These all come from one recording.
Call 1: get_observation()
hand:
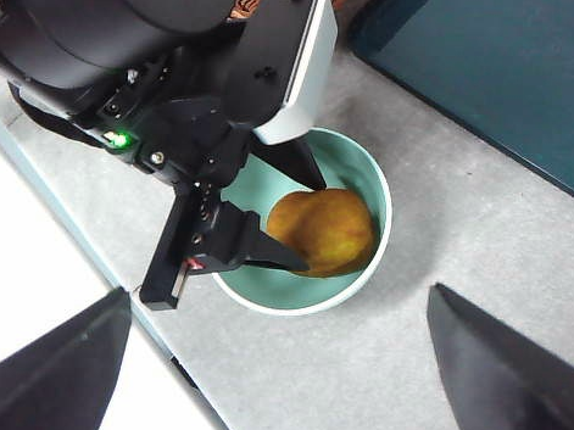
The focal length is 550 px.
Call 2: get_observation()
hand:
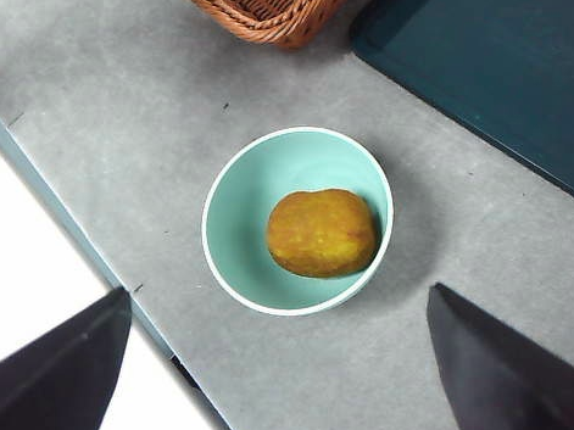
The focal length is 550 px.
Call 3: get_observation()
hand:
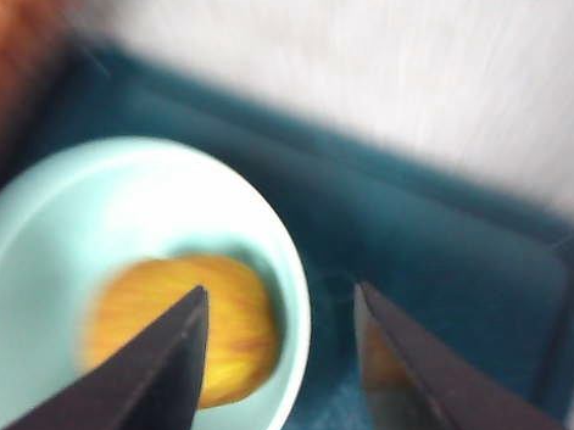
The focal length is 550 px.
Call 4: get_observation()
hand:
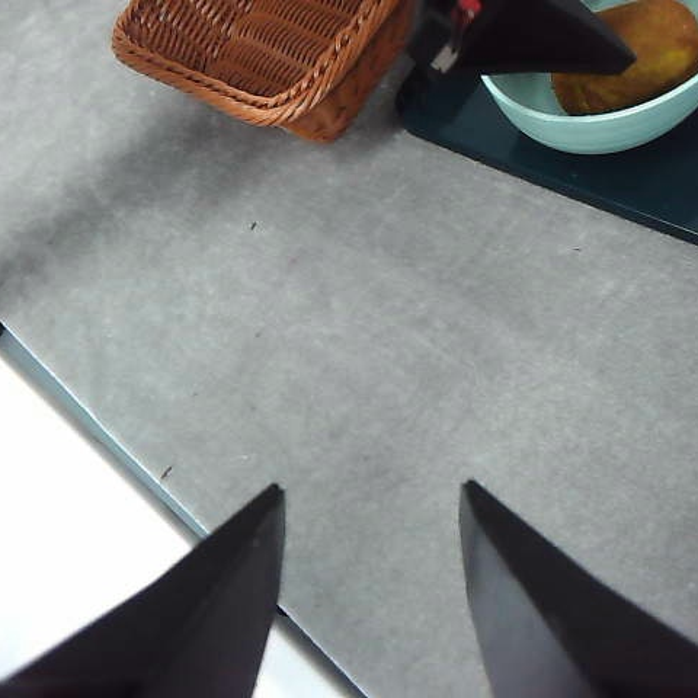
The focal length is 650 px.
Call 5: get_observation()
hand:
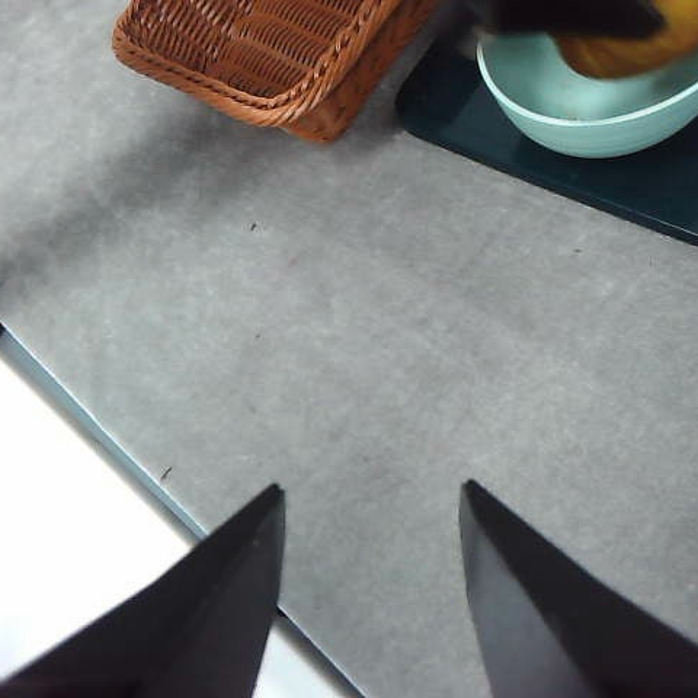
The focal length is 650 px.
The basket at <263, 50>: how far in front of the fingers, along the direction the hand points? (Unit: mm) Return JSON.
{"estimate_mm": 394}
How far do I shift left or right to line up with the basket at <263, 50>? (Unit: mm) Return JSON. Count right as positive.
{"right_mm": -73}
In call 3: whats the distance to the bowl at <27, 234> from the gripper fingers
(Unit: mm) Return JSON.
{"estimate_mm": 116}
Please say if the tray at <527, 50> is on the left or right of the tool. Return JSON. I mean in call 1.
{"estimate": "right"}
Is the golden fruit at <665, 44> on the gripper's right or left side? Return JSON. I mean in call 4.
{"estimate": "right"}
